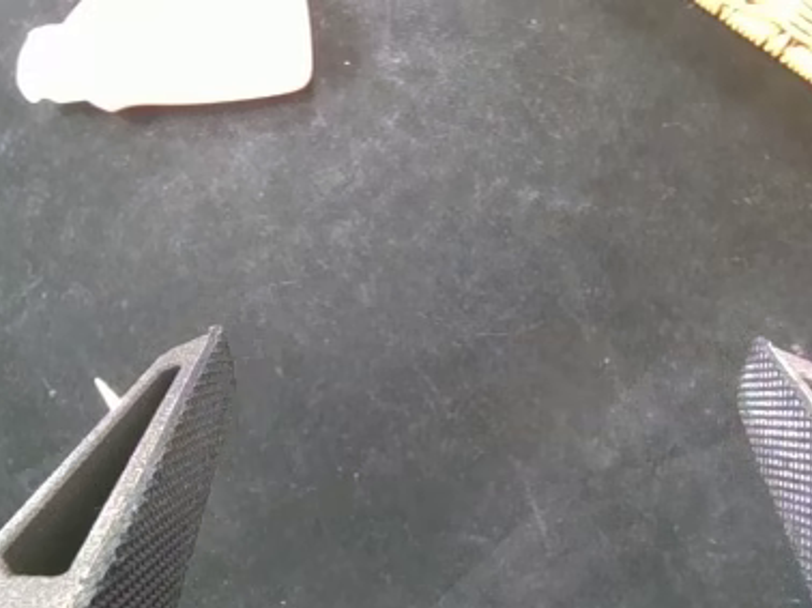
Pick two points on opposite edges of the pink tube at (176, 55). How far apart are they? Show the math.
Actual size ≈ 12.1 cm
Edges: (18, 55), (312, 55)
Size in pixels = 312 - 18 = 294 px
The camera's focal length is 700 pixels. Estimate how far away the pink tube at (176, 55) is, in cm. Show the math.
Depth = focal length · actual size / size in pixels = 700 · 12.1 / 294 = 28.8 cm
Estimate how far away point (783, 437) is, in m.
0.12
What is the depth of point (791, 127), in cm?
26.3
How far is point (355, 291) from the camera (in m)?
0.26
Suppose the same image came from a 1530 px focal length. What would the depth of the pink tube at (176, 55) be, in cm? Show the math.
Depth = focal length · actual size / size in pixels = 1530 · 12.1 / 294 = 63.0 cm
